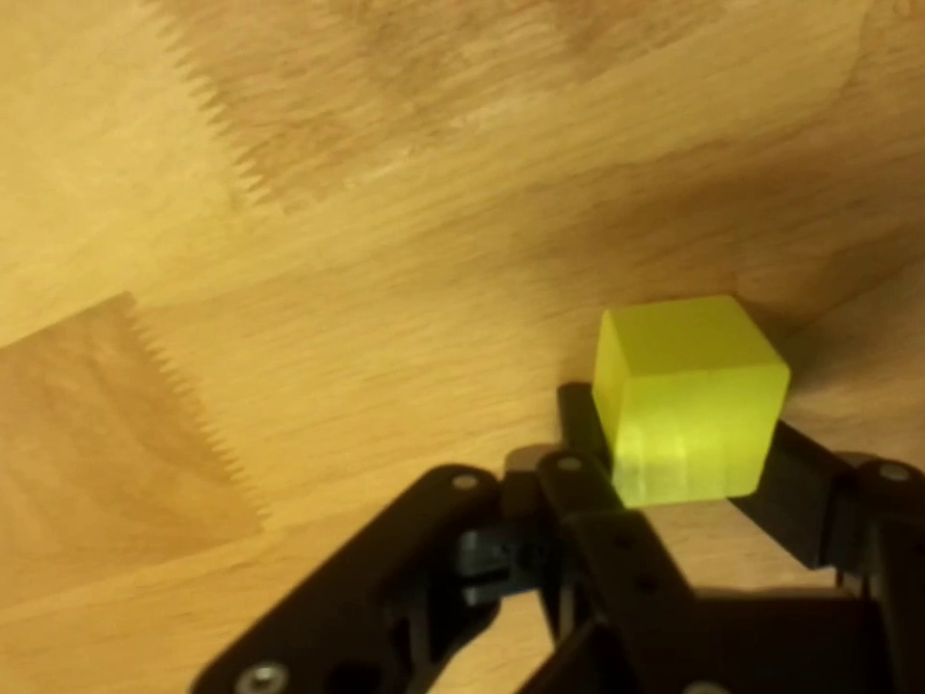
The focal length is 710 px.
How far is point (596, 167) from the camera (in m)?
0.147
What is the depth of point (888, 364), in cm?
15.5
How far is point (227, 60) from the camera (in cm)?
15.1
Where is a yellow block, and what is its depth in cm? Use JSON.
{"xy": [693, 400], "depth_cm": 13.0}
